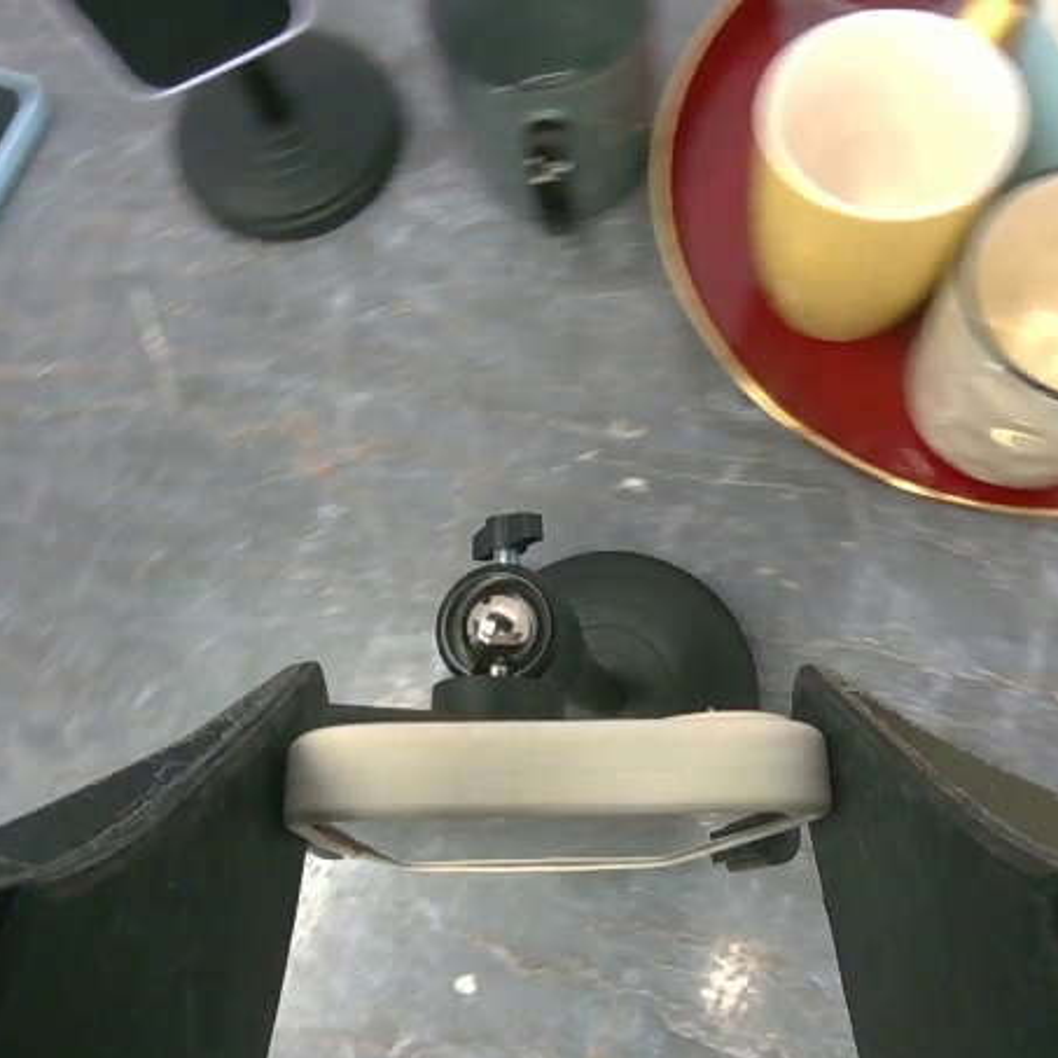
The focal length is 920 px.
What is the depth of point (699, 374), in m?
0.388
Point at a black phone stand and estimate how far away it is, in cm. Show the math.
Pixel: (286, 141)
Endpoints: (193, 193), (393, 93)
Span in the image = √((393 - 193)² + (193 - 93)²) = 224 px
Physical span ≈ 10.5 cm
Depth = focal length · physical span / span in the image = 920 · 10.5 / 224 = 43.1 cm
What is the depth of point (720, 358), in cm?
36.3
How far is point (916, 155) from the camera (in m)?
0.291
